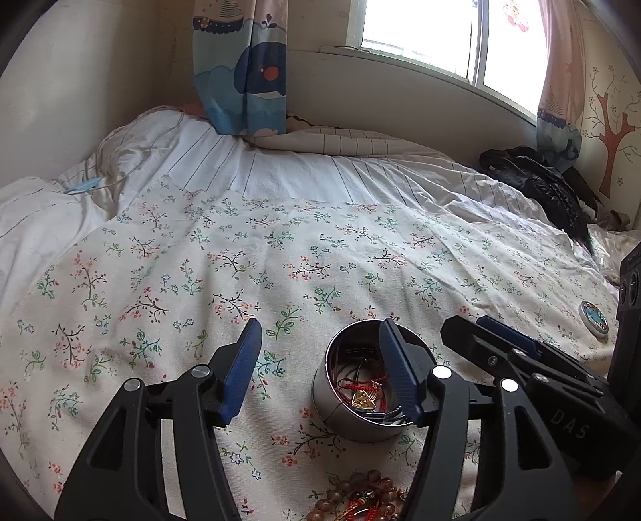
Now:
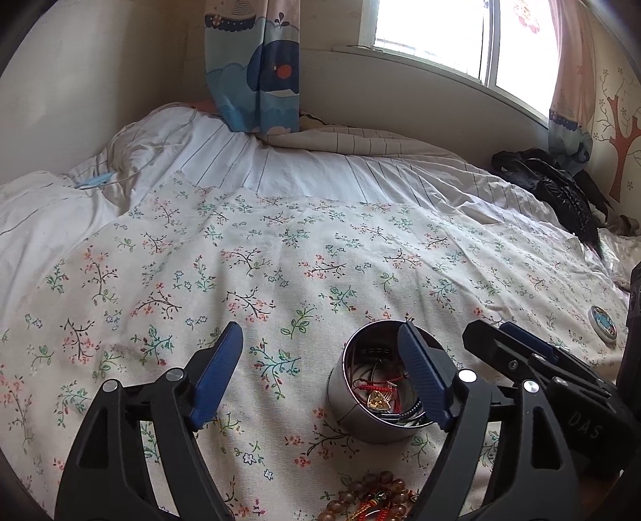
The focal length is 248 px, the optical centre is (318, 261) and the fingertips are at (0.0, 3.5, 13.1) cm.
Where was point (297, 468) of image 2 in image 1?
[285, 467]
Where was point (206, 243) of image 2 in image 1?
[192, 247]
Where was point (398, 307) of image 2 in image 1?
[383, 306]
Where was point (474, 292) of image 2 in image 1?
[460, 290]
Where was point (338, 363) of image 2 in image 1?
[322, 363]
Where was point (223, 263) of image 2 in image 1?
[209, 266]
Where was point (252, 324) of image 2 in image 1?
[238, 326]
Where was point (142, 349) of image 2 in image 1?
[131, 352]
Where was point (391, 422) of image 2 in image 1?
[376, 421]
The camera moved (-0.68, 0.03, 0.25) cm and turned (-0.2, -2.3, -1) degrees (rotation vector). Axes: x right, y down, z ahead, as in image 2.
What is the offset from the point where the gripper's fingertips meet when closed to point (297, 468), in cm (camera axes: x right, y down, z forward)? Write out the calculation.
In image 1: (285, 467)
Lens distortion: too large to triangulate
Depth: about 13.2 cm
Right of the camera: about -1.5 cm
Down from the camera: about 15.0 cm
Offset = (right, down, depth) - fingertips = (-1.5, 15.0, 13.2) - (0.0, 3.5, 13.1) = (-1.5, 11.5, 0.1) cm
If I closed now, would that point be between the fingertips? no
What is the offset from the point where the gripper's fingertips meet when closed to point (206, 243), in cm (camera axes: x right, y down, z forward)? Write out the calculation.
In image 1: (192, 247)
Lens distortion: small
Without the rotation = (192, 247) rotated by (0.2, 2.3, 1) degrees = (205, 244)
Shift in x = 205 - 206 = -1 px, too small to triangulate
Depth: about 32.2 cm
Right of the camera: about -15.7 cm
Down from the camera: about -2.4 cm
Offset = (right, down, depth) - fingertips = (-15.7, -2.4, 32.2) - (0.0, 3.5, 13.1) = (-15.7, -5.9, 19.1) cm
If I closed now, would that point be between the fingertips? no
